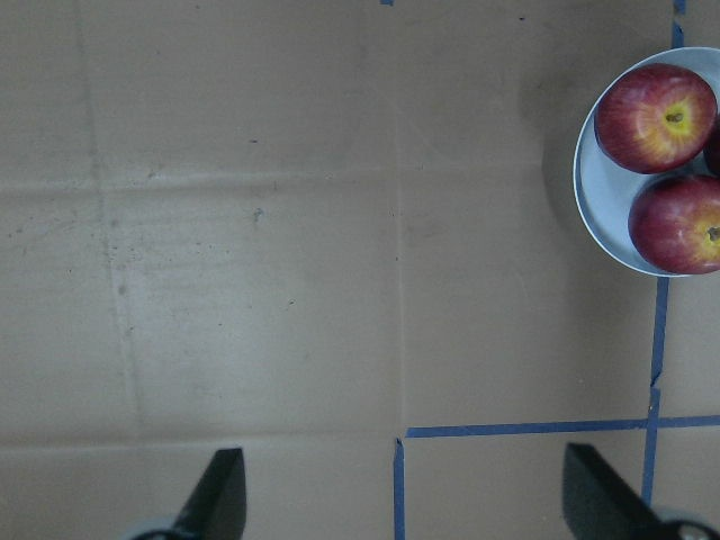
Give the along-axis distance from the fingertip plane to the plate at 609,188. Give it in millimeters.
287

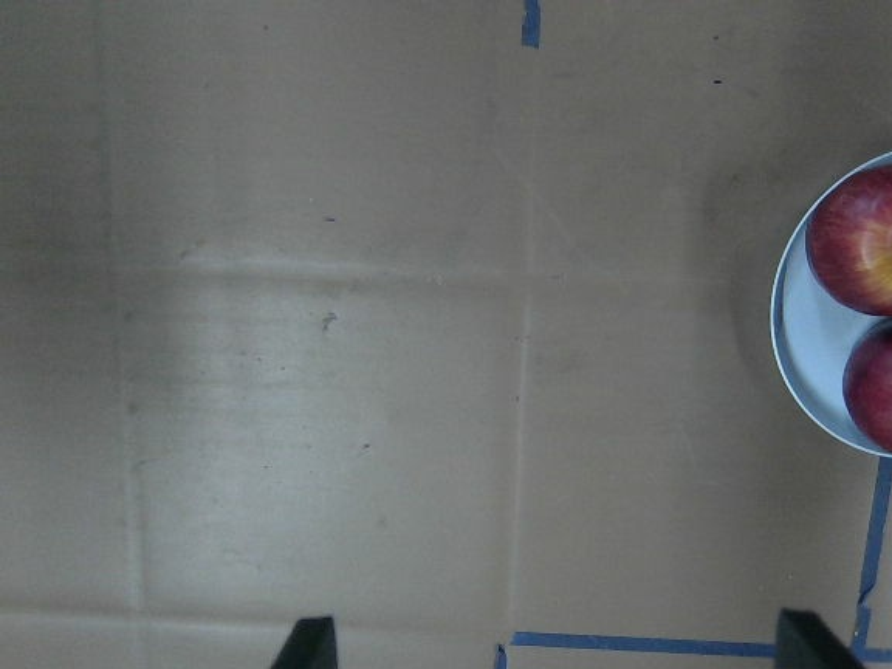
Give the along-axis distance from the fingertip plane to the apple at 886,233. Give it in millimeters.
209

